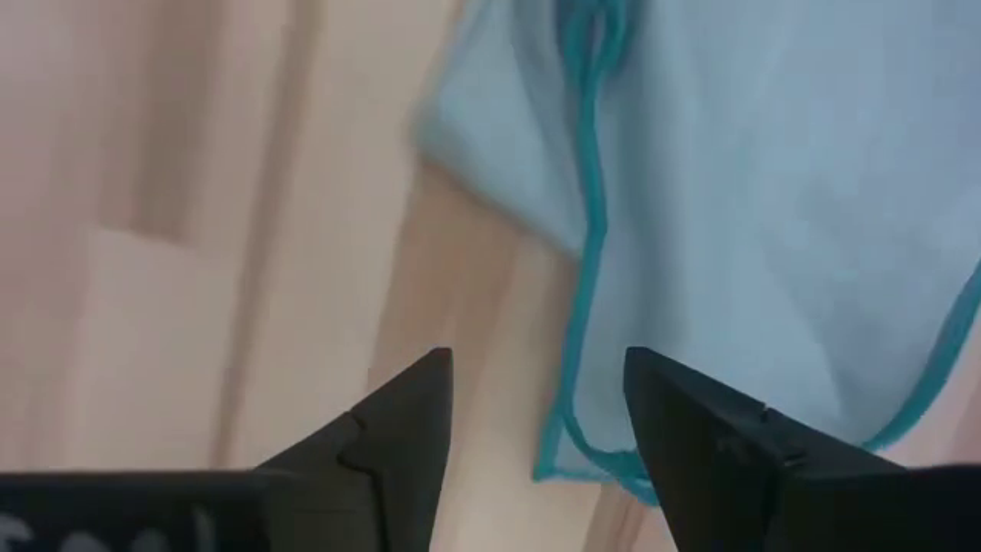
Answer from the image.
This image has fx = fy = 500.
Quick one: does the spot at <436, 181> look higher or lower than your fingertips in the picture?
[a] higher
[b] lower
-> [a] higher
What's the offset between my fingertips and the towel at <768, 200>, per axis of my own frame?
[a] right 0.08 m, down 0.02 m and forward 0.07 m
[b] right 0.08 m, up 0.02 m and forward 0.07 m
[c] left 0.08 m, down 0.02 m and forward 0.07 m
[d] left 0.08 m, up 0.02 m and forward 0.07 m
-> [b] right 0.08 m, up 0.02 m and forward 0.07 m
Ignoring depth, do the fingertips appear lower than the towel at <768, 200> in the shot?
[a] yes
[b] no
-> [a] yes
